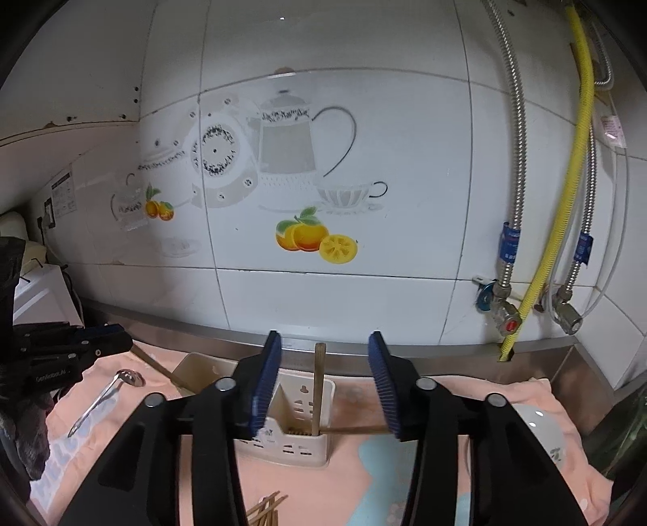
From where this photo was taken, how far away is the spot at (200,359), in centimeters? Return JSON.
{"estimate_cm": 29.2}
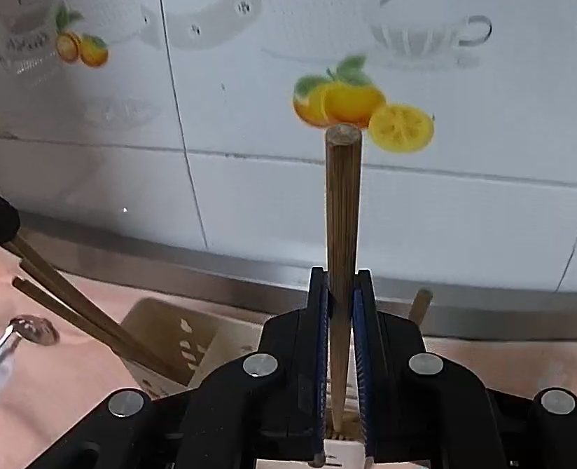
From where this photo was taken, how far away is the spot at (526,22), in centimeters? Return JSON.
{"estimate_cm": 21.2}
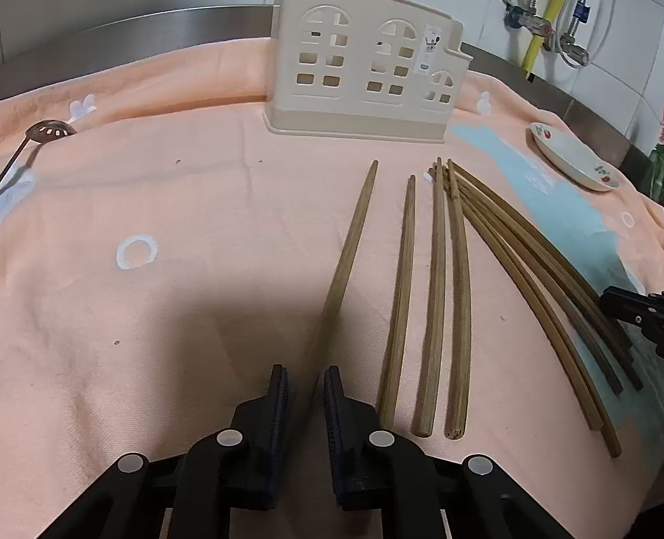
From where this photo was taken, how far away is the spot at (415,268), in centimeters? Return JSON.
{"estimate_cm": 18.3}
